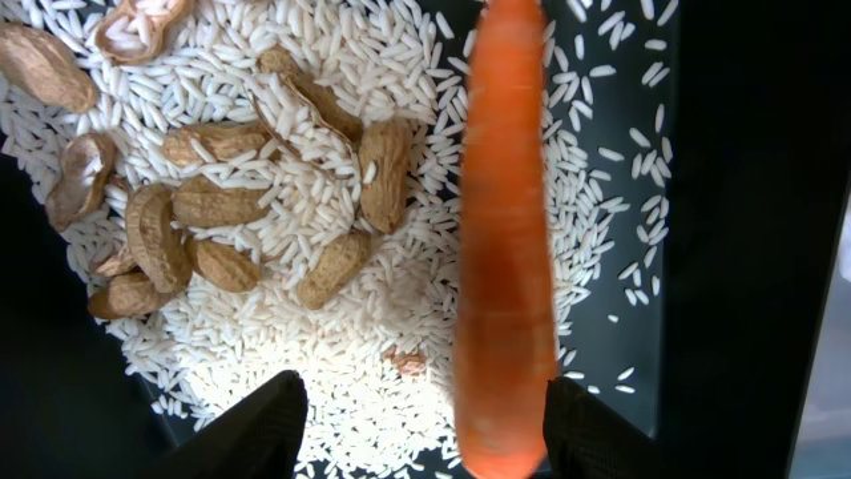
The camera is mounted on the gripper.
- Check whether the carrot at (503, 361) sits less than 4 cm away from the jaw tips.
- yes
